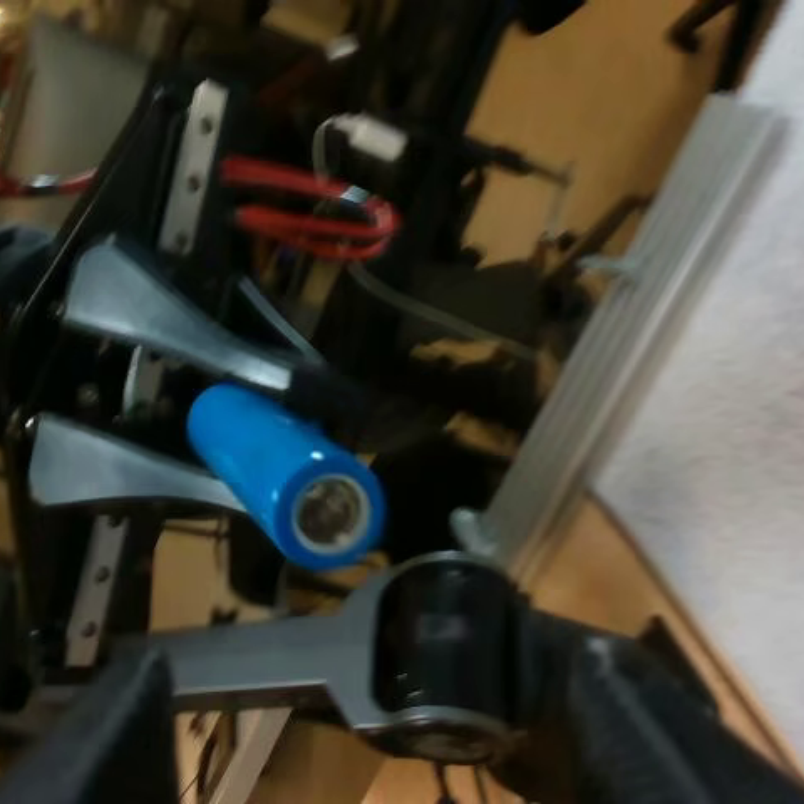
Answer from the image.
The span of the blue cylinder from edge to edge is 2.0 centimetres.
